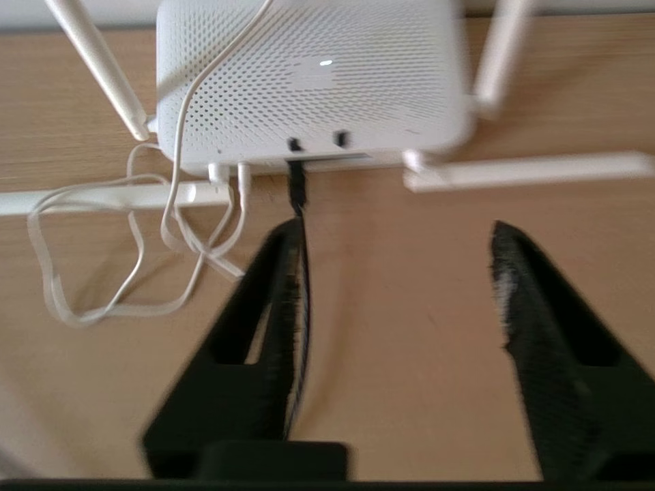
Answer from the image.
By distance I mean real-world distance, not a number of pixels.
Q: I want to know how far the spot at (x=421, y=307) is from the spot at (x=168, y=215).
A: It's about 185 millimeters.
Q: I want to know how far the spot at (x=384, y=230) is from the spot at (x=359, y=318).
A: It's about 61 millimeters.
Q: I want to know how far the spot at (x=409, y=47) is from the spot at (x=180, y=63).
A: It's about 121 millimeters.
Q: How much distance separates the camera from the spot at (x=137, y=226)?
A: Depth: 317 millimeters.
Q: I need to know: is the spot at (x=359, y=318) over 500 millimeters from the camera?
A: no
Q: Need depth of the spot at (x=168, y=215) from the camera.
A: I'd say 319 millimeters.
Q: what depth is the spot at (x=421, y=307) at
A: 292 millimeters, roughly.
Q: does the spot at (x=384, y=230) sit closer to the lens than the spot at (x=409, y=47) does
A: no
